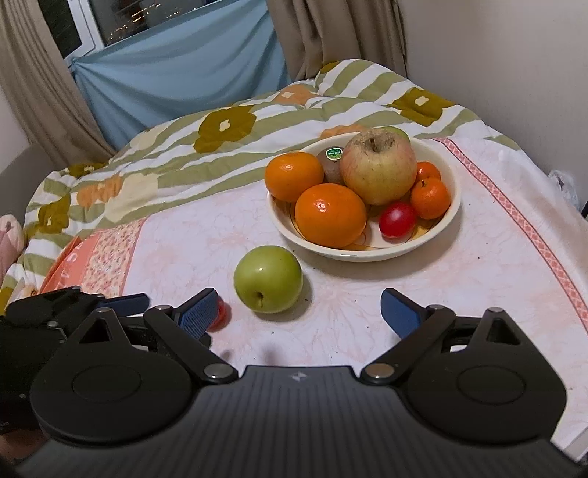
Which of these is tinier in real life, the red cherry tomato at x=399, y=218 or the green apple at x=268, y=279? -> The red cherry tomato.
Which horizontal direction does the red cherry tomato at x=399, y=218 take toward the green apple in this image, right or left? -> Left.
